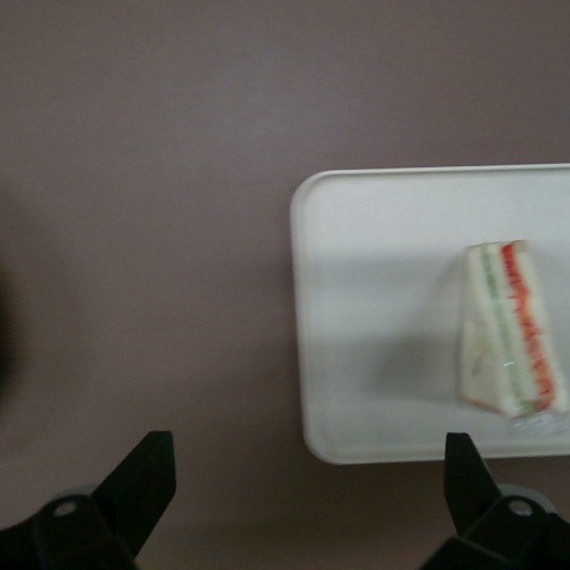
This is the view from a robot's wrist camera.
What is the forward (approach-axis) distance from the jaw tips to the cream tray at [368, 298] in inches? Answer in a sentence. The forward offset of the cream tray from the gripper's fingertips along the tool axis is 9.4 inches.
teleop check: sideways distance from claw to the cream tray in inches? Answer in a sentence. The side offset from the fingertips to the cream tray works out to 1.2 inches right.
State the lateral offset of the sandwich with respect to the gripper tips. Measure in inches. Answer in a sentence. With respect to the gripper tips, the lateral displacement of the sandwich is 5.2 inches right.
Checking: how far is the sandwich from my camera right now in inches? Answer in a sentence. Looking through the camera, the sandwich is about 13.1 inches away.
